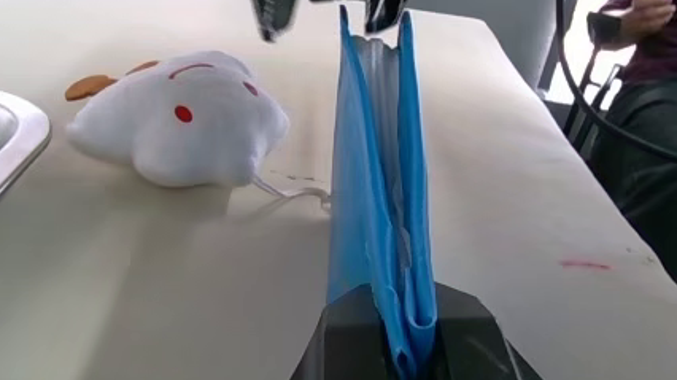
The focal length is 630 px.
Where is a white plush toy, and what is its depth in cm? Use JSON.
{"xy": [191, 120], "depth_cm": 23.3}
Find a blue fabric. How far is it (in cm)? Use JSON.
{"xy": [413, 291], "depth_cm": 8.1}
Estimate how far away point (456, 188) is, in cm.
29.2
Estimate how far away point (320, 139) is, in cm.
31.5
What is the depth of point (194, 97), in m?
0.236
